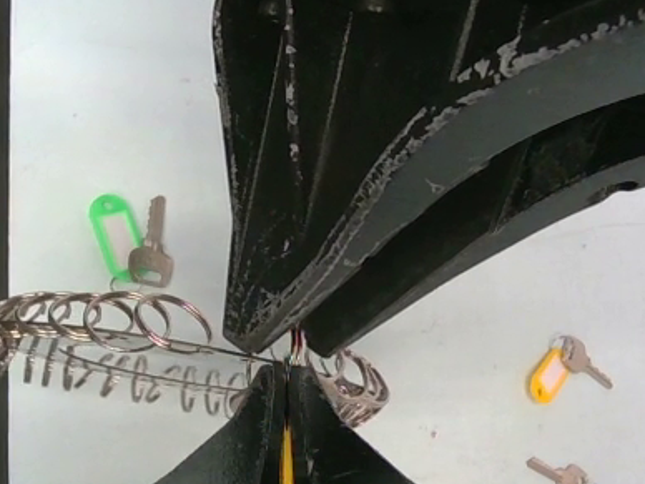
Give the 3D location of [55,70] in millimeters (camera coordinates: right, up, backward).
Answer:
(-148, 95, -363)

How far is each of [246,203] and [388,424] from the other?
0.941 ft

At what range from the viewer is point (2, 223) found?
0.335m

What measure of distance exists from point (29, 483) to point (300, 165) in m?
0.267

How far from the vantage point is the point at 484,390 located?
1.414 ft

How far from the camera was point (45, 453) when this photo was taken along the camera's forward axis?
0.313 metres

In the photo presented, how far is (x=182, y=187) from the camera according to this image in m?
0.376

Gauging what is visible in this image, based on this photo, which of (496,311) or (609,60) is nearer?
(609,60)

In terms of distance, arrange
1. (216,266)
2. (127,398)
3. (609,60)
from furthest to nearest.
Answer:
(216,266) > (127,398) > (609,60)

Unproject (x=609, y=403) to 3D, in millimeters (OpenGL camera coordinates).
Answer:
(210, -118, -475)

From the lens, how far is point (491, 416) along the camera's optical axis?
428mm

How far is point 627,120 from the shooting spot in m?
0.111

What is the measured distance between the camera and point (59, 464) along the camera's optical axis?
314mm

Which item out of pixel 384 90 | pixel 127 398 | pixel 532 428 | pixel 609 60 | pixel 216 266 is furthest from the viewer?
pixel 532 428

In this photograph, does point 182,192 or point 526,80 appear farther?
point 182,192

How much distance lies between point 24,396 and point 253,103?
24.6cm

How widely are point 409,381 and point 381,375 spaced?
21 millimetres

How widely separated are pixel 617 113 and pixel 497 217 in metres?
0.027

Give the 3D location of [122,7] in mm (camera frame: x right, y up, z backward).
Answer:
(-118, 137, -388)

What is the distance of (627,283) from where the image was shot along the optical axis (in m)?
0.510

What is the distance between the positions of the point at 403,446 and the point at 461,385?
0.060m

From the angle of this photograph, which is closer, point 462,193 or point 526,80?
point 526,80

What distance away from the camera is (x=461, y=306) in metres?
0.439
